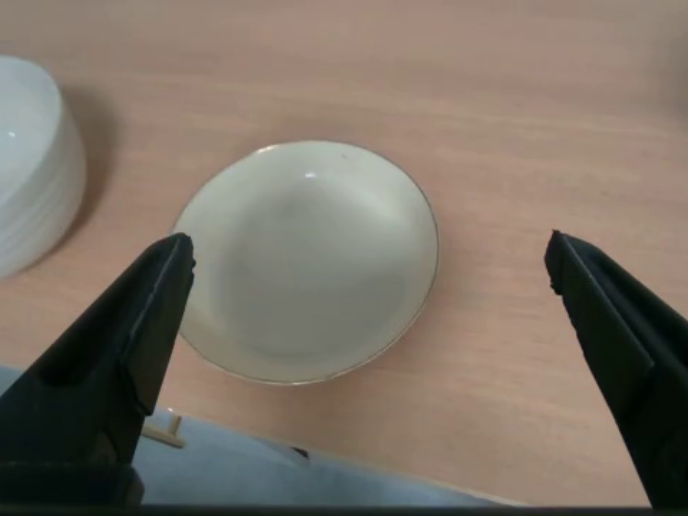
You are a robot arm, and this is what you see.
What is the depth value of the dish near (x=310, y=258)? A rough figure will do.

About 30 cm.

Next: pixel (x=582, y=384) or pixel (x=432, y=111), which is closer to the camera?

Pixel (x=582, y=384).

pixel (x=198, y=406) further than 15 cm from cam
True or false?

True.

Less than 14 cm between the lens and pixel (x=439, y=171)? True or false?

False.

